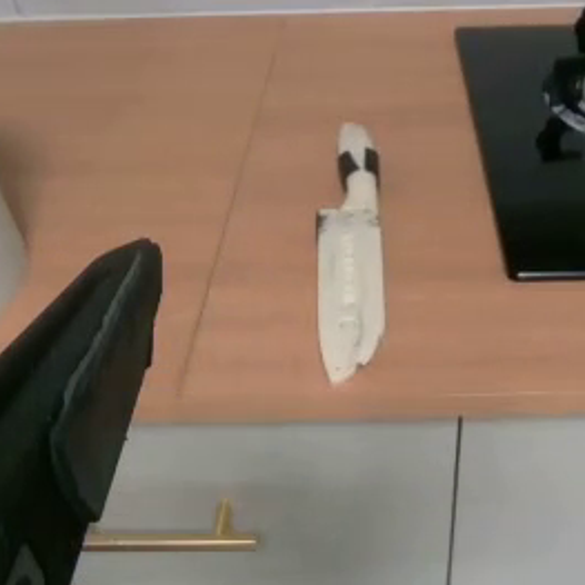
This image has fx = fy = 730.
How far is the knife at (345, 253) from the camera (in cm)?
48.3
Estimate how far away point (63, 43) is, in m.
0.764
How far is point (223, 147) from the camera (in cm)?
59.7
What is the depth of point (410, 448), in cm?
48.3
